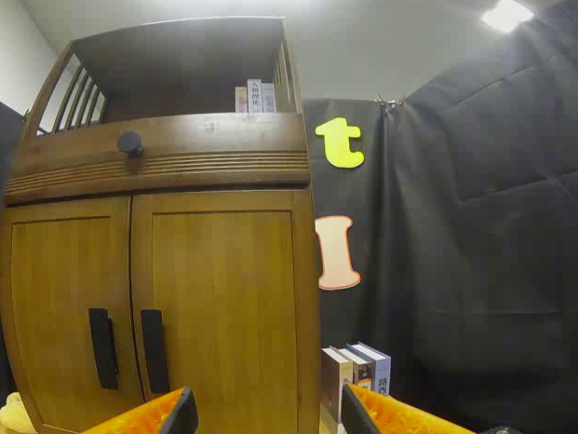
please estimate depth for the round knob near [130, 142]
404 millimeters

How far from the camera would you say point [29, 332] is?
325 millimeters

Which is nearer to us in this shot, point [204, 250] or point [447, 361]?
point [204, 250]

